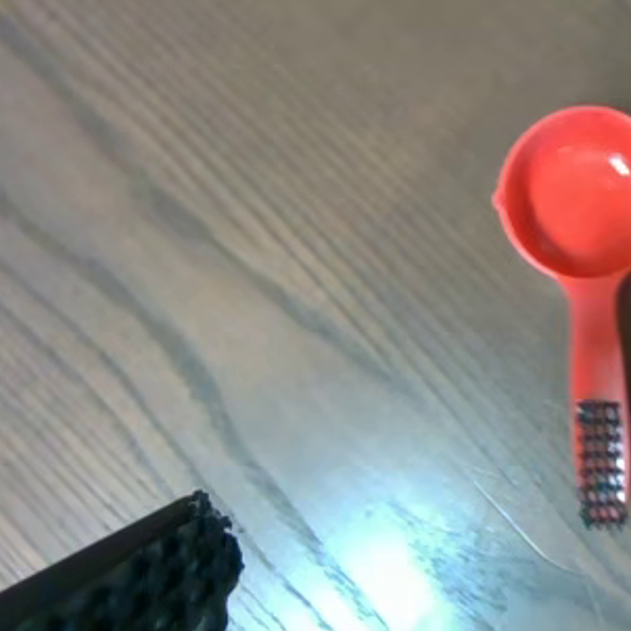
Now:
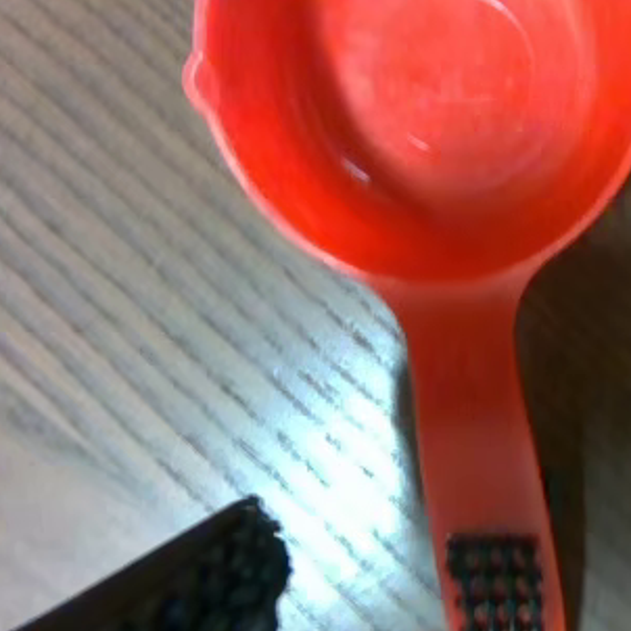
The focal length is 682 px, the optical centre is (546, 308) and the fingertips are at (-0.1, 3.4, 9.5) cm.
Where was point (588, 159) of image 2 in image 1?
out of view
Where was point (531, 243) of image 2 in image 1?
[619, 265]
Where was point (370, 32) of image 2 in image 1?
[550, 190]
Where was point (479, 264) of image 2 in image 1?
[597, 272]
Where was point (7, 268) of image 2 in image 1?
[365, 286]
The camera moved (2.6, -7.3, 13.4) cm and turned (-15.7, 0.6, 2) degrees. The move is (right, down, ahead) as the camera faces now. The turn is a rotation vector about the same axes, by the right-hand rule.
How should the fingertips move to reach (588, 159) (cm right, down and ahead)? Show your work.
Same point in image 1: out of view, so can't triangulate
Depth ≈ 10.7 cm
Right of the camera = (x - centre x) * depth / focal length = (588 - 546) * 10.7 / 682 = 0.7 cm
Down from the camera = (y - centre y) * depth / focal length = (159 - 308) * 10.7 / 682 = -2.3 cm
From the fingertips = (right, down, depth) - fingertips = (0.7, -2.3, 10.7) - (-0.1, 3.4, 9.5) = (0.8, -5.7, 1.2) cm
Between the fingers? no
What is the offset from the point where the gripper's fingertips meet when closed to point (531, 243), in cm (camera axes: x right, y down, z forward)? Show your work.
Same point in image 1: (619, 265)
Lens distortion: small
Without the rotation = (619, 265) rotated by (15.7, -0.6, -2) degrees = (611, 67)
Disparity in y = 67 - 243 = -176 px
Pixels from centre = 67 - 308 = -241 px
Depth = (focal length * move down - pixels from centre * move ahead) / disparity = (682 * (-7.3) - (-241) * 13.4) / (-176) = (-4978.6 - (-3229.4)) / (-176) = -1749.2 / (-176) = 9.9 cm
Right of the camera = (x - centre x) * depth / focal length = (531 - 546) * 9.9 / 682 = -0.2 cm
Down from the camera = (y - centre y) * depth / focal length = (243 - 308) * 9.9 / 682 = -0.9 cm
From the fingertips = (right, down, depth) - fingertips = (-0.2, -0.9, 9.9) - (-0.1, 3.4, 9.5) = (-0.1, -4.3, 0.4) cm
Between the fingers? no
